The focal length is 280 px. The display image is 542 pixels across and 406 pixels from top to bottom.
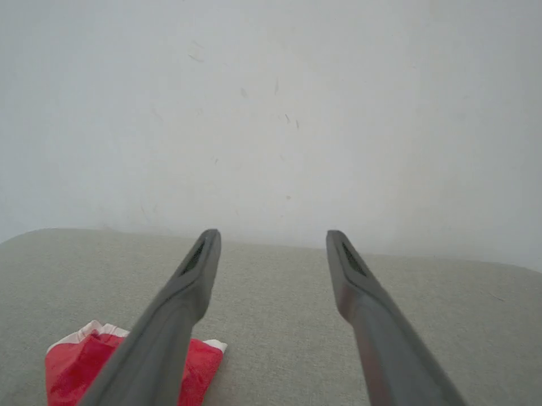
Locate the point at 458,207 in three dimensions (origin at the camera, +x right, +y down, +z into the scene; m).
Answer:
(0.344, 0.008, 0.500)

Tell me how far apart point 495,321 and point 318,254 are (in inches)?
9.88

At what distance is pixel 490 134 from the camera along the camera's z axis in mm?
440

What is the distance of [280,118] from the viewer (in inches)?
20.90

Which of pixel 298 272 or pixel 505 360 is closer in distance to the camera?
pixel 505 360

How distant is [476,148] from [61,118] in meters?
0.887

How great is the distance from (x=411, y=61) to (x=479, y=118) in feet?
0.462

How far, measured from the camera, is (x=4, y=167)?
0.834 m

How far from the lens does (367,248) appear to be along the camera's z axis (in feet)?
1.934

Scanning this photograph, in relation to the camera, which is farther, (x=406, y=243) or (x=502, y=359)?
(x=406, y=243)

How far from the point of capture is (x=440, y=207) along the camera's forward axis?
1.671ft

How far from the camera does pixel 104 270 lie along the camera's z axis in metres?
0.458

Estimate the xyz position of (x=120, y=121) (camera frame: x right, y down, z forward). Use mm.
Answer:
(-337, -182, 640)

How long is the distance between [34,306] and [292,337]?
1.217 feet

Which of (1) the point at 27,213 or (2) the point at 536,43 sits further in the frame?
(1) the point at 27,213

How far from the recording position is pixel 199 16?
1.636ft

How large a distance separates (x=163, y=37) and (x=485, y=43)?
528 mm

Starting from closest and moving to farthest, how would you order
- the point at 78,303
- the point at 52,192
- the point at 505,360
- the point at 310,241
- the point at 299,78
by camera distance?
the point at 505,360
the point at 78,303
the point at 299,78
the point at 310,241
the point at 52,192

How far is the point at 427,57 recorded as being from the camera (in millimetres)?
428

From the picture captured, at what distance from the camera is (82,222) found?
0.838m

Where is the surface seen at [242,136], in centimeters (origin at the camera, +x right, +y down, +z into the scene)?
(-5.7, -13.3, 56.8)

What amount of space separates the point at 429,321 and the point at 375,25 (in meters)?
0.427

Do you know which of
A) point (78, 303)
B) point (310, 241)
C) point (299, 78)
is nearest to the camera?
point (78, 303)
